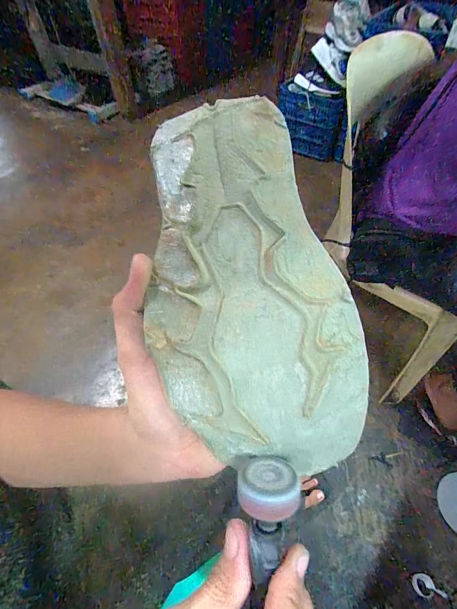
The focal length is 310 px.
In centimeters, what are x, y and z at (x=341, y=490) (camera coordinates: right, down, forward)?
(30.1, 49.7, 81.1)

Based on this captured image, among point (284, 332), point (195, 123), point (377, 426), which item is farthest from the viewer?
point (377, 426)

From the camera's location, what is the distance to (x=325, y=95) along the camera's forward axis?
1.631 m

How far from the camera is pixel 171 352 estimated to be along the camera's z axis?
176 mm

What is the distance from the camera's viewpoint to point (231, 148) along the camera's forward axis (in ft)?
0.695

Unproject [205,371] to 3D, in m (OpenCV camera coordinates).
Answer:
(-0.013, 0.037, 0.171)

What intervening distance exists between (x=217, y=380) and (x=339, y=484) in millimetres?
842

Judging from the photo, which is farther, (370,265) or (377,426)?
(377,426)

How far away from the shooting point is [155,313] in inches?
7.21

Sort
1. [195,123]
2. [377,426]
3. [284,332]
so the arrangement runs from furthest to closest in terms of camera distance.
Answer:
[377,426] > [195,123] > [284,332]

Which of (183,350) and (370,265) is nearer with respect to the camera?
(183,350)

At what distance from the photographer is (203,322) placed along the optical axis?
0.174 m

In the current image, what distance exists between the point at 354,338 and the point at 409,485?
88.7 centimetres

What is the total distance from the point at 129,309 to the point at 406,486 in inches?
37.01

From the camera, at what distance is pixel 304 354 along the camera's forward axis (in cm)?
16.6

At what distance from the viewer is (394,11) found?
1502mm

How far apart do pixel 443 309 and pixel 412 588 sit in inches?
24.93

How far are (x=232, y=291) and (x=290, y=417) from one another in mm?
77

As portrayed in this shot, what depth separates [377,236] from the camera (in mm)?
655

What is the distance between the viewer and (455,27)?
100.3 cm

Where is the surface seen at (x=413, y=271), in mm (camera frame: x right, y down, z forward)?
(392, -69, 659)

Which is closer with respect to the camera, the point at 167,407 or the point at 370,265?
the point at 167,407

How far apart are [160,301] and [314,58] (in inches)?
80.61
